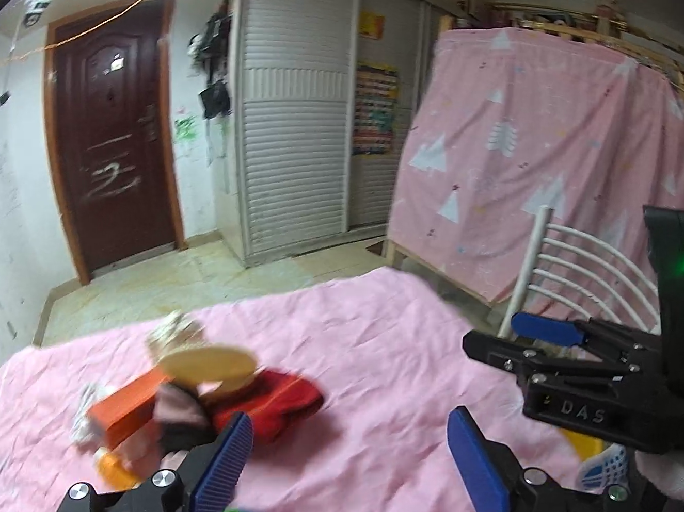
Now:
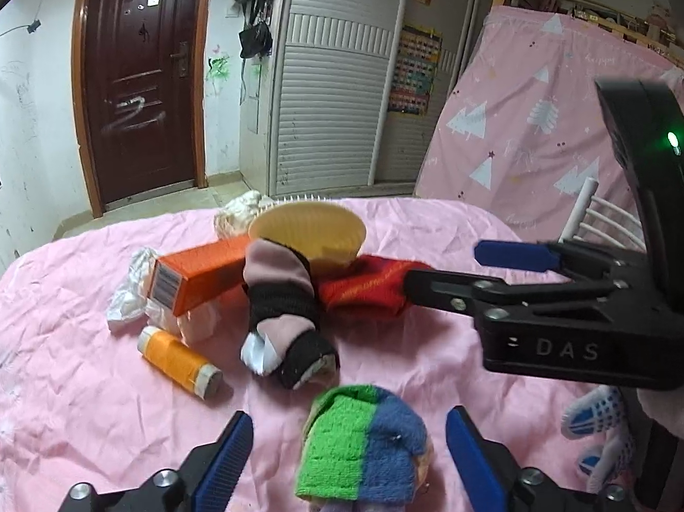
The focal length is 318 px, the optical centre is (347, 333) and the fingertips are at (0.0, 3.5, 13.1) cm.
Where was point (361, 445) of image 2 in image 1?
out of view
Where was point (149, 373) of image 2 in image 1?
[104, 485]
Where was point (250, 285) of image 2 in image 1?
[158, 423]
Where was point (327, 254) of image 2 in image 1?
[224, 382]
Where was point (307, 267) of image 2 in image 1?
[201, 402]
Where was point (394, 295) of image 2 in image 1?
[268, 424]
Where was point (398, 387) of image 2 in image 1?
[275, 504]
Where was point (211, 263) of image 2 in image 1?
[130, 405]
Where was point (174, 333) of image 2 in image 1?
[117, 454]
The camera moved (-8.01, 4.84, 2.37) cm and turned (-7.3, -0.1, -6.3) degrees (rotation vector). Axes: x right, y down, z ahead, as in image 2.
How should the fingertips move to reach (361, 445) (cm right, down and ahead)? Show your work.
Same point in image 1: out of view, so can't triangulate
Depth ≈ 11.2 cm
Right of the camera ≈ 0.5 cm
Down from the camera ≈ 4.1 cm
From the fingertips = (right, down, depth) - fingertips = (0.5, 4.1, 11.2) - (0.0, 3.5, 13.1) = (0.5, 0.6, -1.9) cm
If I closed now, would that point be between the fingertips? yes
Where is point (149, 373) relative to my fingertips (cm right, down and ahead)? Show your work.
Same point in image 1: (104, 485)
Lens distortion: too large to triangulate
Depth ≈ 15.3 cm
Right of the camera ≈ -11.1 cm
Down from the camera ≈ 2.2 cm
From the fingertips = (right, down, depth) - fingertips = (-11.1, 2.2, 15.3) - (0.0, 3.5, 13.1) = (-11.1, -1.3, 2.2) cm
If I closed now, would that point be between the fingertips? no
